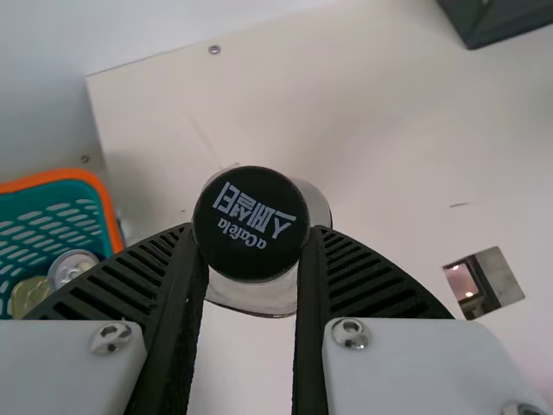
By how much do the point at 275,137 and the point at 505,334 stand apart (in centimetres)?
32.6

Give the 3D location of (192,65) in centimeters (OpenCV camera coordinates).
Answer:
(-10.9, -17.8, 43.6)

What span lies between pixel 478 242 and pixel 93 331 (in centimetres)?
40.0

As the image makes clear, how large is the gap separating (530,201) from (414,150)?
0.470 ft

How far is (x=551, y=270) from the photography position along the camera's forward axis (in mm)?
362

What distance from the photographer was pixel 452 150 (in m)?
0.402

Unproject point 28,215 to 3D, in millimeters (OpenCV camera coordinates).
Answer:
(-285, 15, 384)

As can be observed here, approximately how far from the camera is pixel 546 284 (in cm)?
35.8

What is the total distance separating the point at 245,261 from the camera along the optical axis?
0.106 m

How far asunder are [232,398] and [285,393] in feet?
0.173

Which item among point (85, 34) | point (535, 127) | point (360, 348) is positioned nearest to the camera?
point (360, 348)

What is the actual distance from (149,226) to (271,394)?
0.713 feet

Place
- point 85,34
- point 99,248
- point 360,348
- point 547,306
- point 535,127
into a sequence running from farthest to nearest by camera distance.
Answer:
point 99,248 > point 535,127 > point 85,34 > point 547,306 > point 360,348

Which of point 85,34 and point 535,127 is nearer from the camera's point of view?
point 85,34

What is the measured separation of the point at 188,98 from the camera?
1.385 ft

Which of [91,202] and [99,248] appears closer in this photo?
[91,202]

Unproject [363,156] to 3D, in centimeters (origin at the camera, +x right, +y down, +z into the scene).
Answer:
(10.3, -5.5, 40.0)

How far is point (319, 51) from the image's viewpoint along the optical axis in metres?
0.442

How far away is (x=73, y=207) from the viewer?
393 millimetres

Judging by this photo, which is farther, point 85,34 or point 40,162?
point 40,162

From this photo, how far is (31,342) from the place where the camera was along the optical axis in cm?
6.5

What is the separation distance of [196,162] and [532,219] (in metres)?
0.390

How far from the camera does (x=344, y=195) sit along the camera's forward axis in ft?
1.267
